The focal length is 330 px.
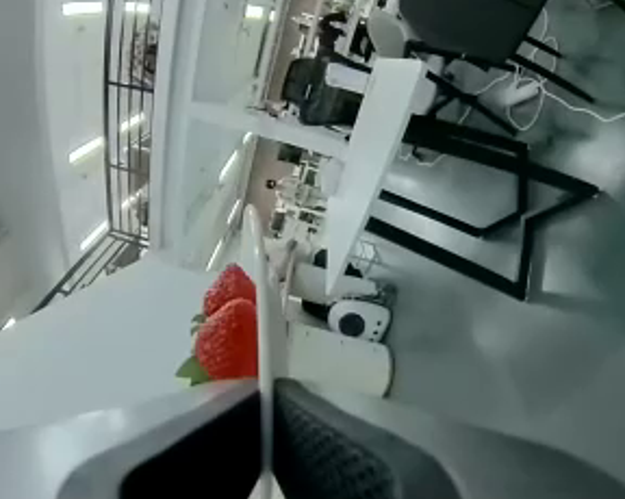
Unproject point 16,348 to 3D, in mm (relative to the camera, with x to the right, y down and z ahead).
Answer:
(-2042, 752, 1729)

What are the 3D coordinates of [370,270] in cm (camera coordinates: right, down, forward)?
(53.8, 19.5, 308.6)

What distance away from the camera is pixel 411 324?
2.035 m

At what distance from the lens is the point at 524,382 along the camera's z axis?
1051mm

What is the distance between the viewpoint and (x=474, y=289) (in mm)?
1536

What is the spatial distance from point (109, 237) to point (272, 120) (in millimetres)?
3532

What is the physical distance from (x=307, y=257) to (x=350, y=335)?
2.810ft

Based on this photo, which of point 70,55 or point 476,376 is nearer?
point 476,376

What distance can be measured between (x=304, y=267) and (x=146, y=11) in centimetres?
389.0

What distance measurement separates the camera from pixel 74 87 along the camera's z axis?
4922mm

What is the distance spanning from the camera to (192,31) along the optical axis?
3.151 metres

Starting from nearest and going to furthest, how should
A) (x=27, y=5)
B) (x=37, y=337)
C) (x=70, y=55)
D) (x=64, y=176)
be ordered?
1. (x=37, y=337)
2. (x=27, y=5)
3. (x=70, y=55)
4. (x=64, y=176)

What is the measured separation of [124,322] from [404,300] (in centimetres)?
203.8

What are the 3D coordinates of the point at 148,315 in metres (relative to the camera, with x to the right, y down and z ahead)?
(-1.252, 0.534, 2.329)

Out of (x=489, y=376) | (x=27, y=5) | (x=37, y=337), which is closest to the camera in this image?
(x=489, y=376)

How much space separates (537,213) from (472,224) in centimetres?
49.0

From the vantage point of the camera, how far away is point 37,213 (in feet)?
16.094

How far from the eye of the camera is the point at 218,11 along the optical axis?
3420 mm

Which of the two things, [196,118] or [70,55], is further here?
[70,55]

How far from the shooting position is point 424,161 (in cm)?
249.1

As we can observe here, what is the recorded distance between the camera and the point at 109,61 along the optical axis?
3.480 meters

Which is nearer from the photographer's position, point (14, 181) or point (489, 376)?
point (489, 376)

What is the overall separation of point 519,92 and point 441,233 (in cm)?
90.1
